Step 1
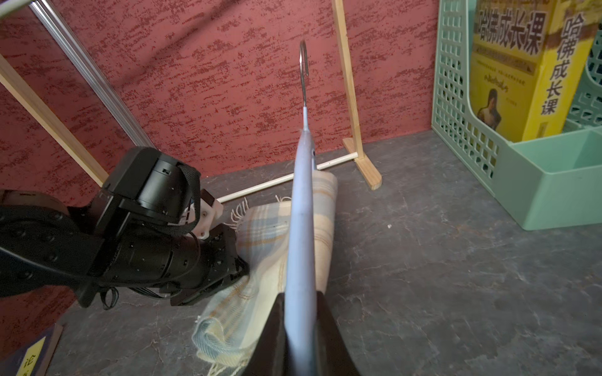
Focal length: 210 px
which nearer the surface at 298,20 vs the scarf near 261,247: scarf near 261,247
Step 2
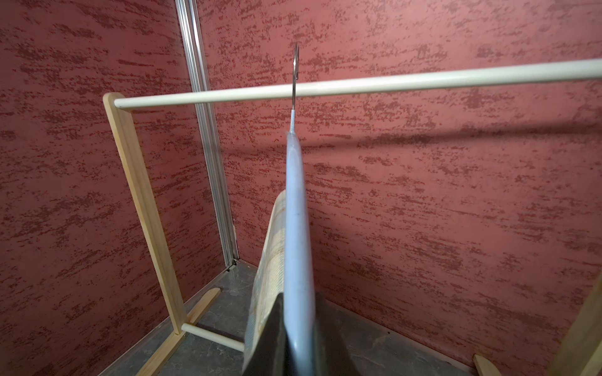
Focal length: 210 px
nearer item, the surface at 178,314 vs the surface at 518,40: surface at 518,40
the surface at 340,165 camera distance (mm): 417
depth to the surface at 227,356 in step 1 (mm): 255
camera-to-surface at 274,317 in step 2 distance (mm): 77
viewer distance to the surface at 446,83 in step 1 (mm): 430
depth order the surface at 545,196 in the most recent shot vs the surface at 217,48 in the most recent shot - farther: surface at 217,48 in the most recent shot
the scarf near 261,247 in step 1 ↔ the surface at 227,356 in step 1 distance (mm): 149
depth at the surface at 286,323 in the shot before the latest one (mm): 72
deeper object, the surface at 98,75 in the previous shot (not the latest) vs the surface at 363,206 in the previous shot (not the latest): surface at 98,75 in the previous shot (not the latest)
